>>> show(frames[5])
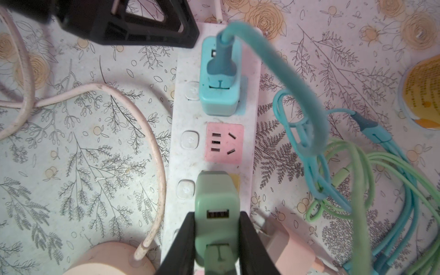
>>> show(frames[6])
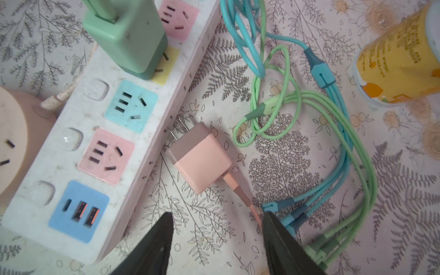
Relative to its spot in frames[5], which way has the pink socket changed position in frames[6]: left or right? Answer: left
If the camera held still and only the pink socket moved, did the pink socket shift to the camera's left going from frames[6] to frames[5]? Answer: no
